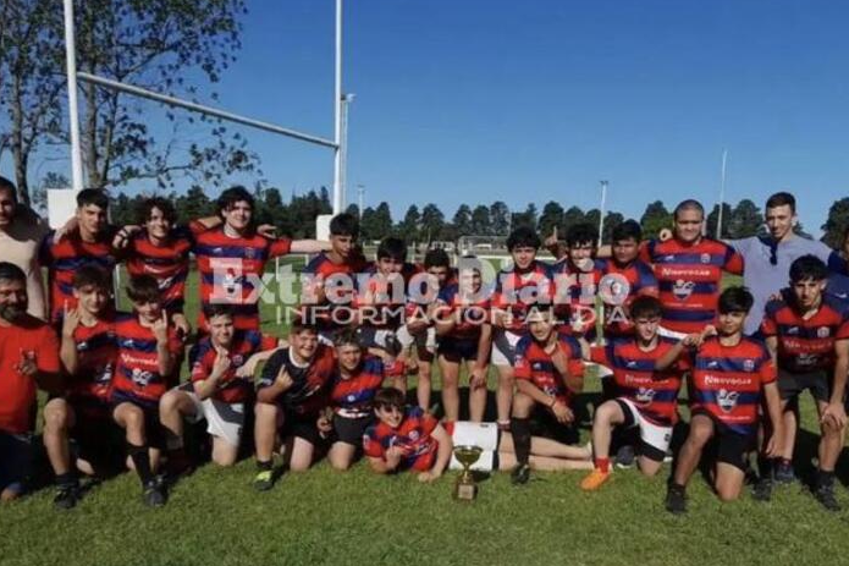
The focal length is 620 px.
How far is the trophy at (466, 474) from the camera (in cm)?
434.4
